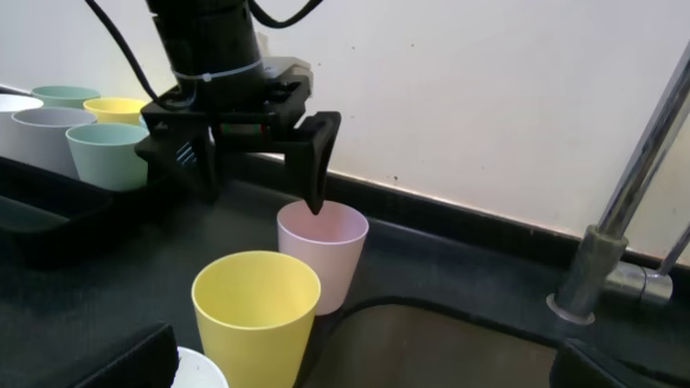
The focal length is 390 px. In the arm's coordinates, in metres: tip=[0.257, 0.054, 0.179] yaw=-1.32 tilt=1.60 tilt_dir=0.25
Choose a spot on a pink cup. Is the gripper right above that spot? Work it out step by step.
Pink cup: at (324, 247)
Spot straight below the gripper: below the image
Offset right in the image: about -0.022 m
Offset up in the image: about 0.185 m
Image right, in the arm's axes = (cos(yaw), sin(yaw)) = (cos(-1.32), sin(-1.32)) = (0.248, -0.969)
Image up, in the arm's axes = (-sin(yaw), cos(yaw)) = (0.969, 0.248)
Move = offset right * image right + offset up * image up = -0.022 * (0.248, -0.969) + 0.185 * (0.969, 0.248) = (0.174, 0.067) m
New position = tip + move = (0.257, 0.054) + (0.174, 0.067) = (0.431, 0.121) m
Length of the move = sqrt(0.174^2 + 0.067^2) = 0.186 m
Lined up (within 0.02 m)? 0.186 >= 0.02, so no
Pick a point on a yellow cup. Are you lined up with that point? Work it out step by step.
Yellow cup: at (256, 289)
Spot straight below the gripper: below the image
Offset right in the image: about -0.066 m
Offset up in the image: about 0.152 m
Image right, in the arm's axes = (cos(yaw), sin(yaw)) = (cos(-1.32), sin(-1.32)) = (0.248, -0.969)
Image up, in the arm's axes = (-sin(yaw), cos(yaw)) = (0.969, 0.248)
Move = offset right * image right + offset up * image up = -0.066 * (0.248, -0.969) + 0.152 * (0.969, 0.248) = (0.131, 0.102) m
New position = tip + move = (0.257, 0.054) + (0.131, 0.102) = (0.388, 0.156) m
Length of the move = sqrt(0.131^2 + 0.102^2) = 0.166 m
Lined up (within 0.02 m)? 0.166 >= 0.02, so no
